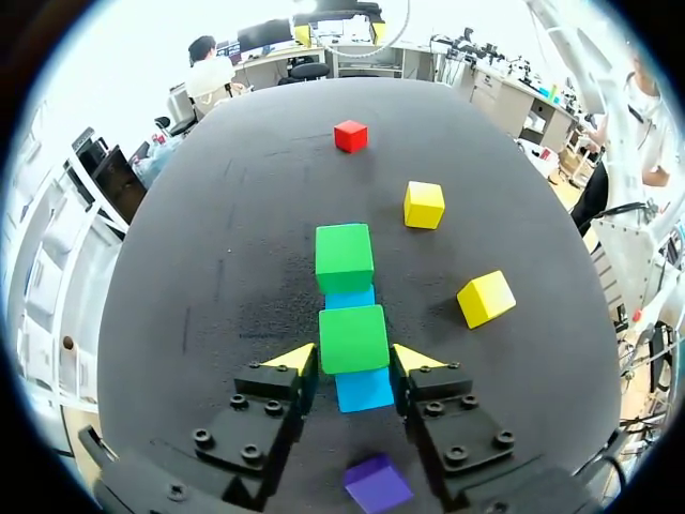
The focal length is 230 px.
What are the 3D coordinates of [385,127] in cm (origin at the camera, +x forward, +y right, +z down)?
(30.2, 5.0, -20.7)

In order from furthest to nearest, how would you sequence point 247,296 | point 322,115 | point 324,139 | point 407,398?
point 322,115
point 324,139
point 247,296
point 407,398

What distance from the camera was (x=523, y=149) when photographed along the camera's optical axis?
4.383 ft

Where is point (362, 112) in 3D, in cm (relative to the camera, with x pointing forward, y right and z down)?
(33.1, 1.6, -25.9)

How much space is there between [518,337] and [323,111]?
0.43m

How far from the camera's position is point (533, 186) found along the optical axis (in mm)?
249

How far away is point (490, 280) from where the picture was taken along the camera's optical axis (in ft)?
0.47

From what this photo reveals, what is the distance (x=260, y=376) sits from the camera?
73mm

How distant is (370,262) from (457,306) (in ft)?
0.31

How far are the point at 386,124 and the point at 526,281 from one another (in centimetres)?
29.7

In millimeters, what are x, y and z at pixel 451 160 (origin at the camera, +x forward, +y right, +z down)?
(263, 133, -138)

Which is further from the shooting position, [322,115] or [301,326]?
[322,115]

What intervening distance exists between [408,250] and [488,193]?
0.480 ft

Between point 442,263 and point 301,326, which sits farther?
point 442,263

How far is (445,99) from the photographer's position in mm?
401

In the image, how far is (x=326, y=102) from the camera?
36.4cm

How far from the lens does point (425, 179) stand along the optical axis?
23.9 cm

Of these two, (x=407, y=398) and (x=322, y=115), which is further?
(x=322, y=115)

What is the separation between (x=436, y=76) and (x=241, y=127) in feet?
8.38

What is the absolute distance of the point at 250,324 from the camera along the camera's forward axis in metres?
0.16

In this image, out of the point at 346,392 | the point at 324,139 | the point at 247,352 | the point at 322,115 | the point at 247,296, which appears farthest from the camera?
the point at 322,115

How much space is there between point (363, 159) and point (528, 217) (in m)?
0.22

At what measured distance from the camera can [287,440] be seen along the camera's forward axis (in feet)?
0.18
